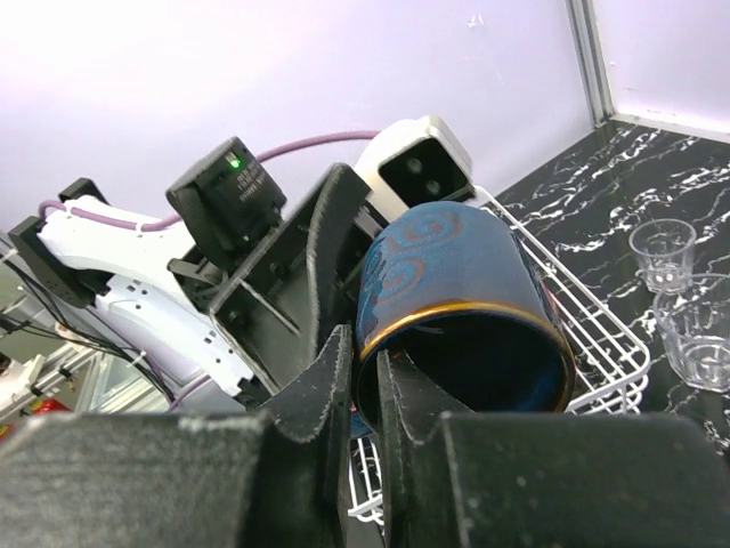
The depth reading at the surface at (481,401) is 15.7cm.
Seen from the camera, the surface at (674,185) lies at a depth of 64.5cm.
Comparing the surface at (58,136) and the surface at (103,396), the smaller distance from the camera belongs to the surface at (58,136).
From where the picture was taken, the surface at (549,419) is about 3.4cm away.
